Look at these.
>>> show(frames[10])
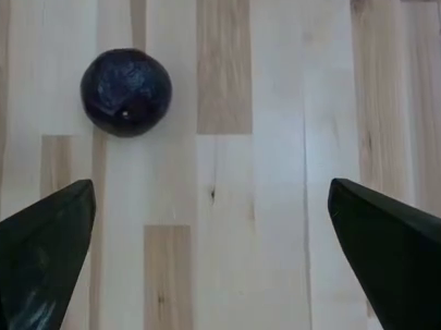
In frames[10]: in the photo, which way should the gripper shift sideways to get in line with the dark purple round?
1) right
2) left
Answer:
2
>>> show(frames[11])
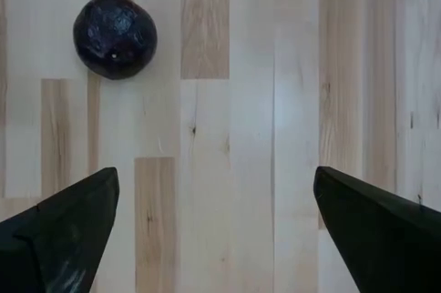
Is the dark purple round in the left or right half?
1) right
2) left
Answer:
2
